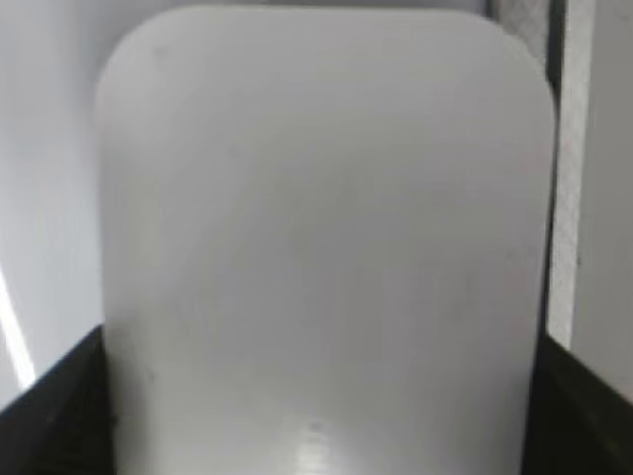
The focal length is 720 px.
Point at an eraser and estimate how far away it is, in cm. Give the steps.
Position in the image: (316, 231)
Edge pixels: (104, 301), (540, 301)
Size in pixels = 540 - 104 = 436 px
Physical size: about 6.0 cm
Distance = focal length * physical size / size in pixels = 720 * 6.0 / 436 = 9.9 cm
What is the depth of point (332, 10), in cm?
9.1
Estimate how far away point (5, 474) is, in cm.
7.6
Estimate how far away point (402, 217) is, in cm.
9.6
